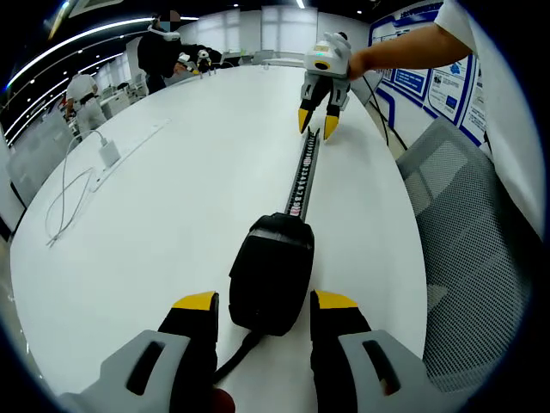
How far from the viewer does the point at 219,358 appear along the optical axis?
0.373 feet

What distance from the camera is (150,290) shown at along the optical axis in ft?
0.483

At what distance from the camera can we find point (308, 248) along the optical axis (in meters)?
0.095

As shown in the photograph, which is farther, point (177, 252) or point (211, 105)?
point (211, 105)

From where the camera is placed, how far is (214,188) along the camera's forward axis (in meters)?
0.242

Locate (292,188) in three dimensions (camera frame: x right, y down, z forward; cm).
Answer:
(2.9, -2.7, 23.3)

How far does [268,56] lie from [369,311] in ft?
14.393

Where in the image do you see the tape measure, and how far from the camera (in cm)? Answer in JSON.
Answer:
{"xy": [271, 268], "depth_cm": 8.9}

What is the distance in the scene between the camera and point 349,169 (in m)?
0.280

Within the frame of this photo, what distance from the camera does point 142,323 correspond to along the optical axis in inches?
4.83

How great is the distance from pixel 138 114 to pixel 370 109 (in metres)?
3.690

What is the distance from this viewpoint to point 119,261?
0.532ft

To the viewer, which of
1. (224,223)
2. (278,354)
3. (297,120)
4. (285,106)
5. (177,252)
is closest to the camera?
(278,354)

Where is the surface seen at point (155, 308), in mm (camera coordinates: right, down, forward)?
(-116, 100, 136)

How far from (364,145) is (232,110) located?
0.351 meters

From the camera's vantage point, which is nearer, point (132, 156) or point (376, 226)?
point (376, 226)

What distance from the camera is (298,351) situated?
0.395ft

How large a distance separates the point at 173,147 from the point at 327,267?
34.7cm
